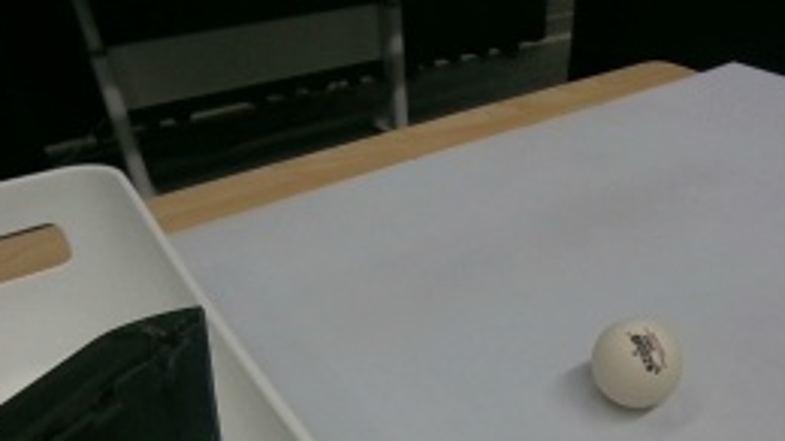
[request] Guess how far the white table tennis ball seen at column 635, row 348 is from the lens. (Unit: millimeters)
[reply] 277 mm
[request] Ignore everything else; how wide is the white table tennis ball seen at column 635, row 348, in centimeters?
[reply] 3.7 cm
